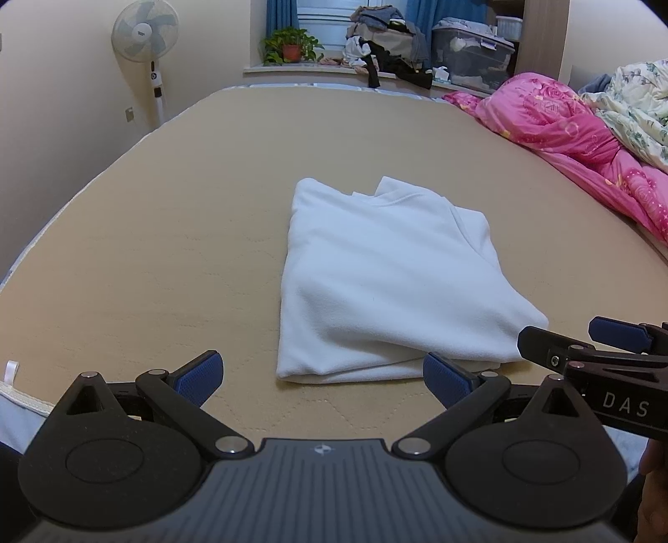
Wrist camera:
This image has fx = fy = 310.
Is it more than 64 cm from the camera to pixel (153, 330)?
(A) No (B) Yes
A
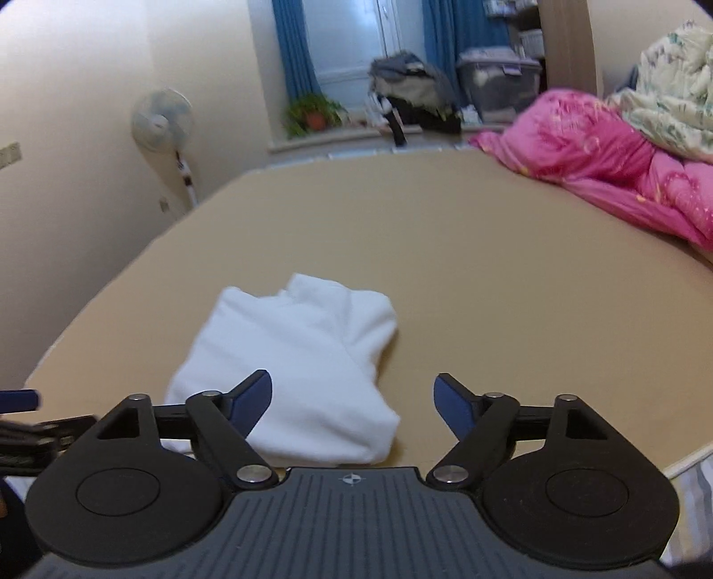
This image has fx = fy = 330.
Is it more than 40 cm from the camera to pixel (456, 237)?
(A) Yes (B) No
A
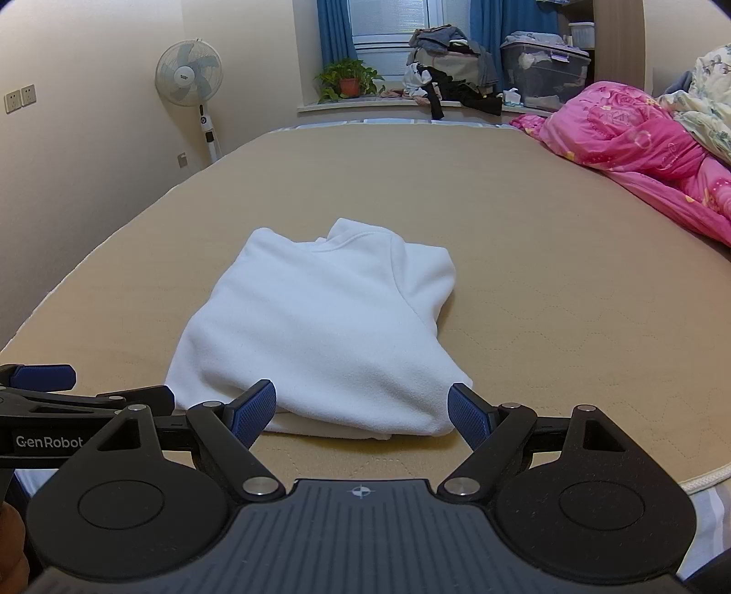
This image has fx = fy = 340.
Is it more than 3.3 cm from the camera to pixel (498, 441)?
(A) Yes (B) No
A
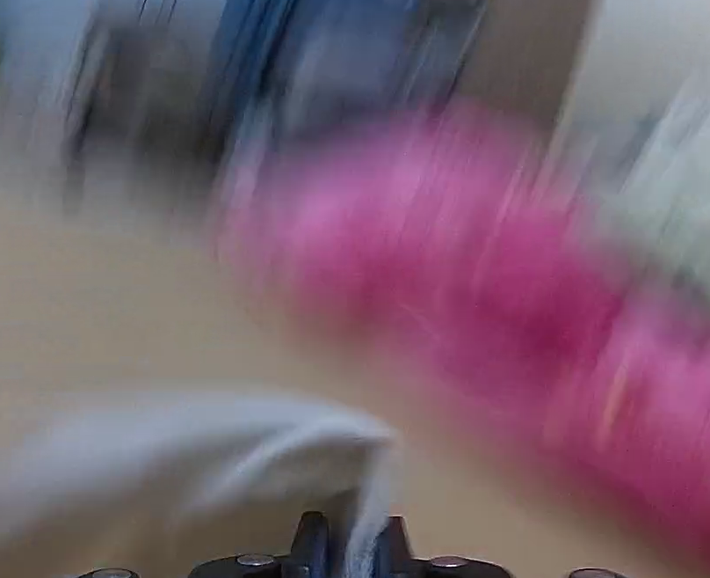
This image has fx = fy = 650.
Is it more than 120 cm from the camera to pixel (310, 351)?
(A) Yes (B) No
B
